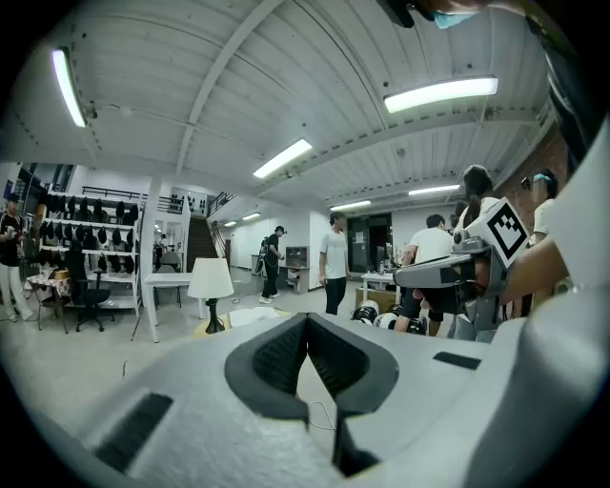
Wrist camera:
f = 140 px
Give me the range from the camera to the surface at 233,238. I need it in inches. About 219.7 in from the camera.
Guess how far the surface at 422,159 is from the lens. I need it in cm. Close to 221.1 cm.
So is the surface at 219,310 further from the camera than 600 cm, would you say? No
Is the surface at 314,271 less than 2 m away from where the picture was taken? No
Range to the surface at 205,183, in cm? That's 286.0 cm.
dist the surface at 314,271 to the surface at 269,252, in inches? About 65.9 in, straight-line.
